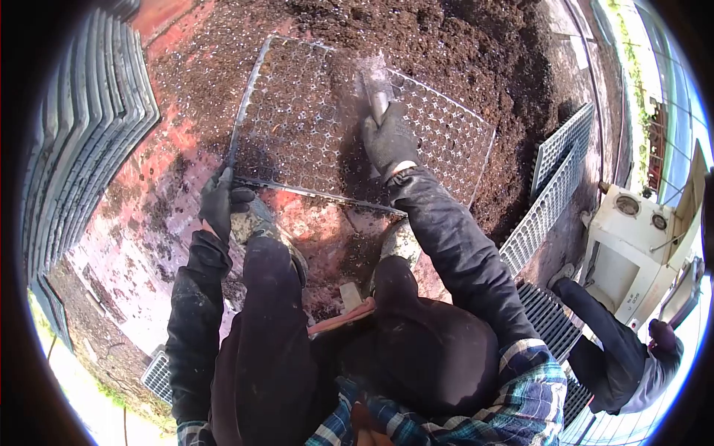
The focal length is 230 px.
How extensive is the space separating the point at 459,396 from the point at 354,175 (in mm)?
367

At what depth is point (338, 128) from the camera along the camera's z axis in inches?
14.42

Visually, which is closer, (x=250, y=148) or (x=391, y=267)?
(x=250, y=148)

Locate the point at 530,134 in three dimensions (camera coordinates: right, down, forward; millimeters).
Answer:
(442, -250, 484)

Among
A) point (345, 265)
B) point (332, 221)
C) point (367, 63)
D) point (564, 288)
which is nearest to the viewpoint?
point (367, 63)

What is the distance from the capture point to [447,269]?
0.990ft

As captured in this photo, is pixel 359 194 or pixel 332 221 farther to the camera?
pixel 332 221

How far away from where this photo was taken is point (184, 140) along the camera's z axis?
313mm

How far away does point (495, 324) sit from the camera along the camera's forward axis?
20.9 cm

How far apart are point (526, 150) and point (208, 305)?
79.5 cm

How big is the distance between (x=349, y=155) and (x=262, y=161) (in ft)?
0.50

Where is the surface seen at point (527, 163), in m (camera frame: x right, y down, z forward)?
(0.461, -0.179, 0.542)

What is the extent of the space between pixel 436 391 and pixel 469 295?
0.15m

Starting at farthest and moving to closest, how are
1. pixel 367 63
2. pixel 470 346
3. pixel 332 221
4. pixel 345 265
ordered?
pixel 345 265 > pixel 332 221 > pixel 367 63 > pixel 470 346

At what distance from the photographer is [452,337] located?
0.597 feet

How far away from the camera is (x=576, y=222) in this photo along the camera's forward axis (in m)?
0.89

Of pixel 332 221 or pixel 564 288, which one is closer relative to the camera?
pixel 332 221

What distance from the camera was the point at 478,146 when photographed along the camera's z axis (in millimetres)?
458

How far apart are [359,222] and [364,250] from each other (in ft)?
0.23

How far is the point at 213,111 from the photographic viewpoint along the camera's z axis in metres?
0.31

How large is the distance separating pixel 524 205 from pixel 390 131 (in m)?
0.59

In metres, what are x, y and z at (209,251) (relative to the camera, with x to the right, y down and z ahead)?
(-0.239, 0.040, 0.277)

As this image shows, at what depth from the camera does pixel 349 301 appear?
1.555 ft
